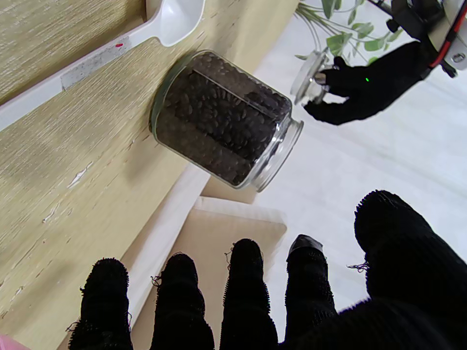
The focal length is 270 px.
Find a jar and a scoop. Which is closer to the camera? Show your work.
Jar: at (225, 119), depth ≈ 25.2 cm
Scoop: at (80, 72), depth ≈ 13.6 cm
Compare the depths: 13.6 < 25.2
Closer: scoop
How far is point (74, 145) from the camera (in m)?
0.181
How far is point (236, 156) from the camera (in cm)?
25.9
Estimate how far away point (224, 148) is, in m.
0.258
